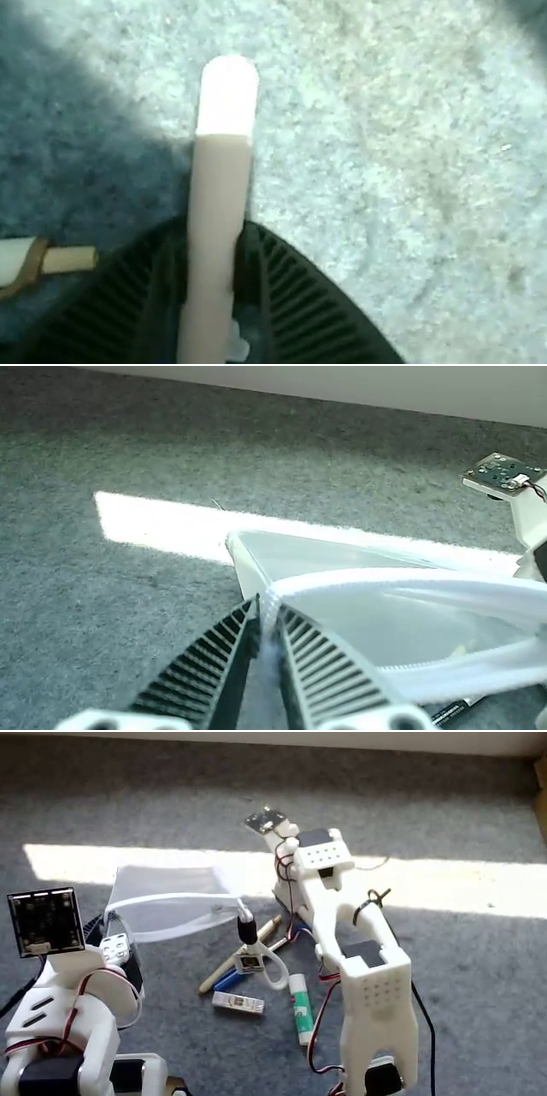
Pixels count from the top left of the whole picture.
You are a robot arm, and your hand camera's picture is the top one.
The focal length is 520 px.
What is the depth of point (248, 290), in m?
0.109
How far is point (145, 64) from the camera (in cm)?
10.7
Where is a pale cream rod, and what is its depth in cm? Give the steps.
Location: (225, 126)
Endpoints: (187, 232), (236, 238)
Size in pixels = sqrt((236 - 187)^2 + (238 - 232)^2) = 49 px
Actual size: about 1.1 cm
Depth = focal length * actual size / size in pixels = 520 * 1.1 / 49 = 11.7 cm
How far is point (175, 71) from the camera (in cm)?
10.7
